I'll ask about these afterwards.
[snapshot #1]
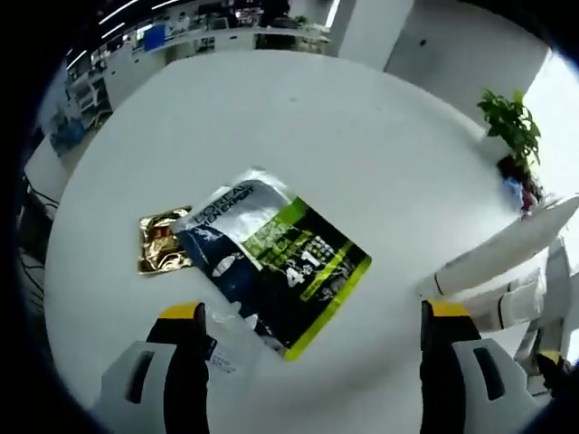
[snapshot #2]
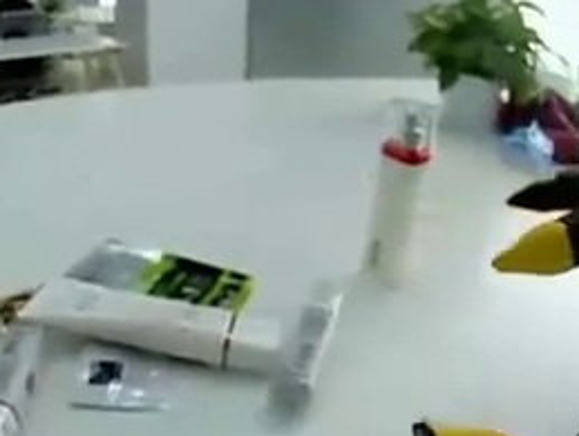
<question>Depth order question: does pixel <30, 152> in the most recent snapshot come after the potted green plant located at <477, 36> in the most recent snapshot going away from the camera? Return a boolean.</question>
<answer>False</answer>
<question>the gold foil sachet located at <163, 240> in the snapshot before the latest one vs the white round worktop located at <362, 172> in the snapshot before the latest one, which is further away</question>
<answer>I think the white round worktop.</answer>
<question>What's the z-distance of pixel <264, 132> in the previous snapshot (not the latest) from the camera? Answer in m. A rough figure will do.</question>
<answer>I'd say 0.24 m.</answer>
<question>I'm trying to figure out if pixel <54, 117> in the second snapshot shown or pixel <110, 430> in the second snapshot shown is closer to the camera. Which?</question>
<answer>pixel <110, 430> in the second snapshot shown</answer>
